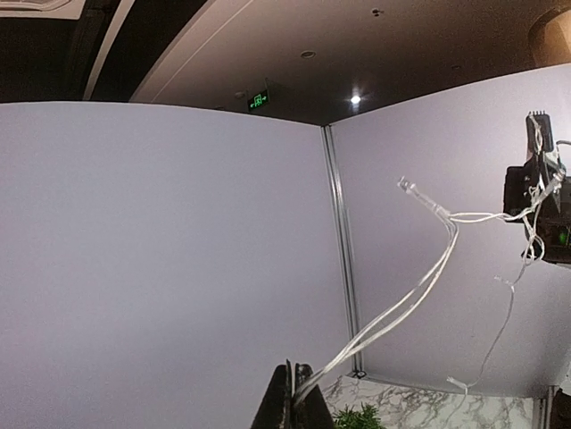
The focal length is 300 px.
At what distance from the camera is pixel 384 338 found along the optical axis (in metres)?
1.013

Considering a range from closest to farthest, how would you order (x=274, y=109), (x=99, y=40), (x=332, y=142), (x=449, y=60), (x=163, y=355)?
(x=163, y=355), (x=332, y=142), (x=99, y=40), (x=449, y=60), (x=274, y=109)

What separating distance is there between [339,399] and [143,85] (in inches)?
110.78

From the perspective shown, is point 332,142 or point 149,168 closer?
point 149,168

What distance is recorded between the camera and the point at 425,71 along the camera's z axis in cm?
244.1

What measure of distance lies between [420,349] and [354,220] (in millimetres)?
516

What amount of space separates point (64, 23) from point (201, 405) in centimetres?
259.5

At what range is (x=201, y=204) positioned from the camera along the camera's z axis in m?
0.706

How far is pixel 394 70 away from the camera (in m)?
2.484

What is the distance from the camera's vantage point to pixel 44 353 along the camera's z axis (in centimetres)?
40.5

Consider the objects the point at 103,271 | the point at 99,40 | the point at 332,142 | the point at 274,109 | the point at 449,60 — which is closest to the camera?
the point at 103,271

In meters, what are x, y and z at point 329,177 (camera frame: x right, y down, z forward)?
(0.139, -0.155, 1.074)

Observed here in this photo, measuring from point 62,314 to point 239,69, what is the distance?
2.453 metres

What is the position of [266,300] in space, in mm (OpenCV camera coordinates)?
(-69, 223, 821)

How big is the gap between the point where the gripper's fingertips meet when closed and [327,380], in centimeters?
103.9

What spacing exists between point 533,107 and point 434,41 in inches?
73.79

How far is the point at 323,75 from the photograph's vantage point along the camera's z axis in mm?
2605

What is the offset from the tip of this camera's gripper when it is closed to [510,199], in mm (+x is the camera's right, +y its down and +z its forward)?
(275, -79, 216)

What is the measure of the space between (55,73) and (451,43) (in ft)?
11.468

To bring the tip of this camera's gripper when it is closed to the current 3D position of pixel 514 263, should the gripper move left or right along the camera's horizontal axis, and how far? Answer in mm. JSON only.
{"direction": "right", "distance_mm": 630}

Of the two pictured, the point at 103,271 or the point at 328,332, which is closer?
the point at 103,271

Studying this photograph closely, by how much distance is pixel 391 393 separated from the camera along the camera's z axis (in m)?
0.849

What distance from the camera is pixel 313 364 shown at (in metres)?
0.928

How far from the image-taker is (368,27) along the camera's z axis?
1.877m

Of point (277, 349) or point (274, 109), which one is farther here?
point (274, 109)

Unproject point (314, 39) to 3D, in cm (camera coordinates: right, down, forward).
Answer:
(18.0, -139.4, 204.1)

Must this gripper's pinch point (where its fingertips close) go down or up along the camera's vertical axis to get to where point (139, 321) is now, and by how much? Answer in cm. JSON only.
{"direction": "down", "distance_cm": 16.2}
